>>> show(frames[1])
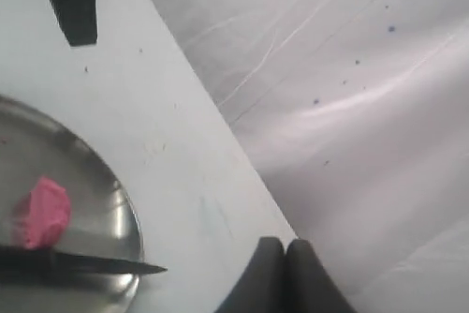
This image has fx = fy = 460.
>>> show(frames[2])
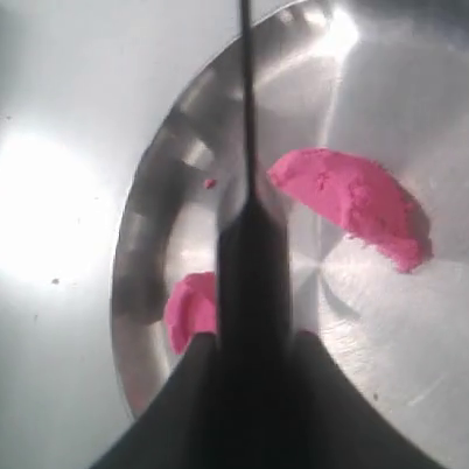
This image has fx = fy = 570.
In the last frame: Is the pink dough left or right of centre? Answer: Right
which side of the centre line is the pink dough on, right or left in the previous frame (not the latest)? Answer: Left
